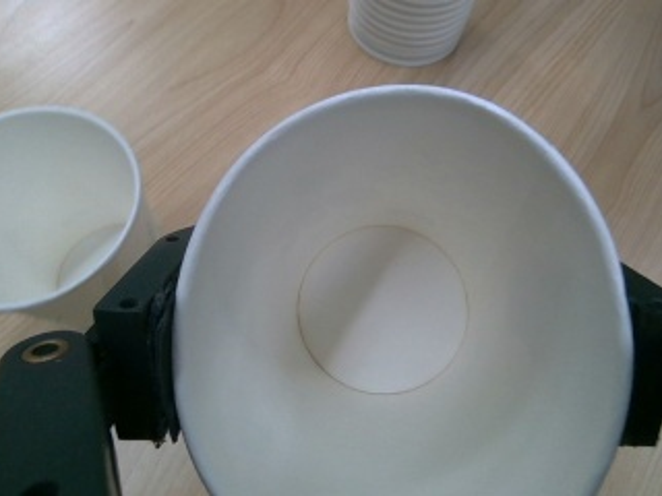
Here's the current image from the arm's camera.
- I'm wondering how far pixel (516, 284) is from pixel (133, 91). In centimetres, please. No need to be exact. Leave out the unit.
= 24
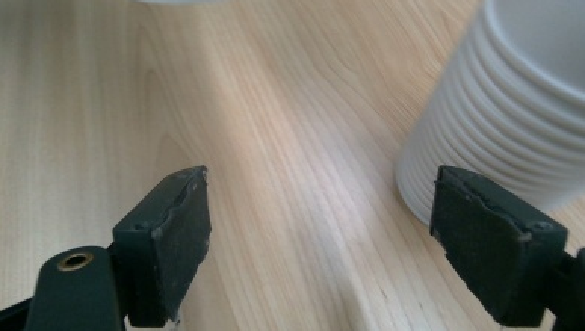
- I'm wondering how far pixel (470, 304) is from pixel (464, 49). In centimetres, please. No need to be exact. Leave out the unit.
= 11
